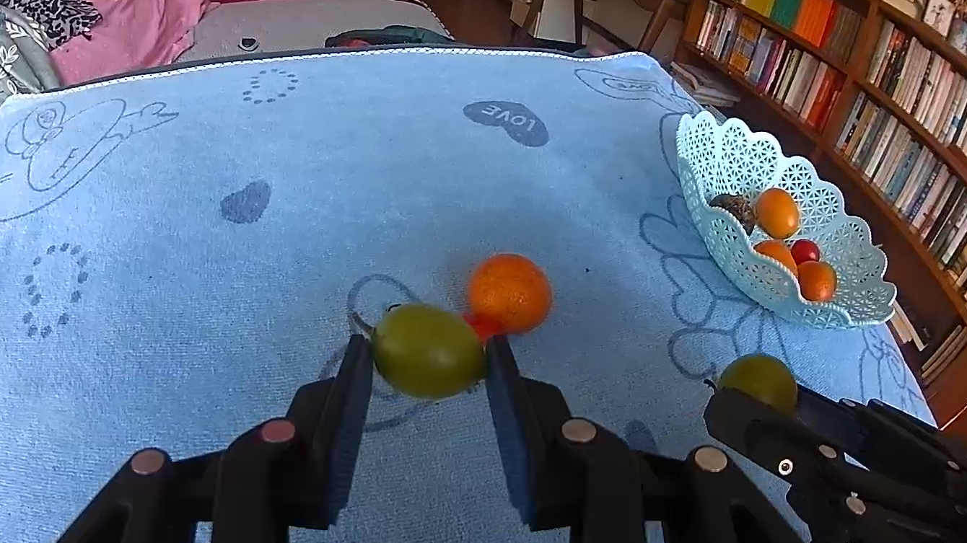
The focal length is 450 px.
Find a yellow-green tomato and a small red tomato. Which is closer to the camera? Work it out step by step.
Yellow-green tomato: at (426, 350), depth: about 11.1 cm
Small red tomato: at (803, 249), depth: about 24.9 cm
Depths: 11.1 < 24.9
Closer: yellow-green tomato
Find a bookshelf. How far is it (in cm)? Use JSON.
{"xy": [787, 71], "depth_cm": 108.4}
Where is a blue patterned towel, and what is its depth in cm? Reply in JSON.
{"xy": [138, 262], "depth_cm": 20.1}
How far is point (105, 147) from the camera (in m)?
0.263
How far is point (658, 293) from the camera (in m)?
0.233
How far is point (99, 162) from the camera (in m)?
0.250
